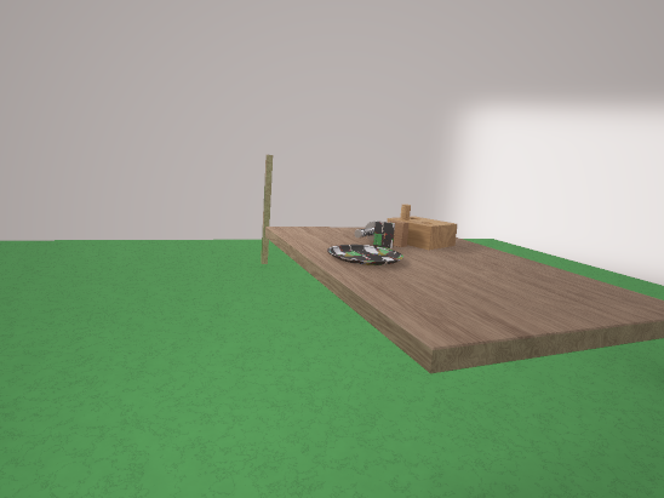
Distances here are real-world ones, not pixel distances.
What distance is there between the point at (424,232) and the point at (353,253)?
21 centimetres
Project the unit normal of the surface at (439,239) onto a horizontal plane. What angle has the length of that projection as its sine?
90 deg
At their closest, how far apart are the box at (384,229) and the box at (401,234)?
2 centimetres
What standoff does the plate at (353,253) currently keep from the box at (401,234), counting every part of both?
9 centimetres
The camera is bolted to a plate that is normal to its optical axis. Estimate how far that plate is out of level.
78 deg
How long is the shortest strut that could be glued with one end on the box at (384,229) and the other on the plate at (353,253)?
6 centimetres
